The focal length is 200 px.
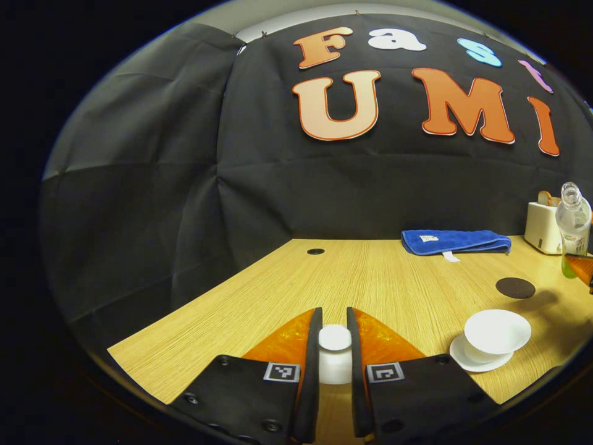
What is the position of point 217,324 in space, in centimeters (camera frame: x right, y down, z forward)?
(-13.7, 18.1, 26.2)

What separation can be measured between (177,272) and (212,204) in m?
0.312

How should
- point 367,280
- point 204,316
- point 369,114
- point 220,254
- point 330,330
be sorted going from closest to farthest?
point 330,330, point 204,316, point 367,280, point 369,114, point 220,254

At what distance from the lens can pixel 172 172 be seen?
52.7 cm

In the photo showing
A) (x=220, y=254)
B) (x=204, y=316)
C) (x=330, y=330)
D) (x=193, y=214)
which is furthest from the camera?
(x=220, y=254)

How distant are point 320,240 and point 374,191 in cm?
28.0

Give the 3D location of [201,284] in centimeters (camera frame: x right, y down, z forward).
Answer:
(-35.5, 24.6, 62.6)

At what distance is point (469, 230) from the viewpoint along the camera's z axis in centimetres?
49.2

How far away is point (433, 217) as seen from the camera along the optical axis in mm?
545

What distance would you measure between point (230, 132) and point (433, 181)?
778mm

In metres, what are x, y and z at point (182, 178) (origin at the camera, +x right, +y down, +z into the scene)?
(-0.388, -0.165, 0.570)

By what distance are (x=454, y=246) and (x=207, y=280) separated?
0.835m

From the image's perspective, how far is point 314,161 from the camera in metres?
0.636

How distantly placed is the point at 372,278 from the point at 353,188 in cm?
35.1

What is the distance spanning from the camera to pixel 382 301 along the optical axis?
0.976ft

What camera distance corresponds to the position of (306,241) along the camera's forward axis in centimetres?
71.9

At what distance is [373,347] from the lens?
0.083 metres

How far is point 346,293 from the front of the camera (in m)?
0.348

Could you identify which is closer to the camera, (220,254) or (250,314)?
(250,314)

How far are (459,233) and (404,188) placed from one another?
25.8cm

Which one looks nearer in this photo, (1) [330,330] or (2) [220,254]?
(1) [330,330]

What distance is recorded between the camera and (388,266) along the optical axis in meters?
0.445

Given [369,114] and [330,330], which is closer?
[330,330]
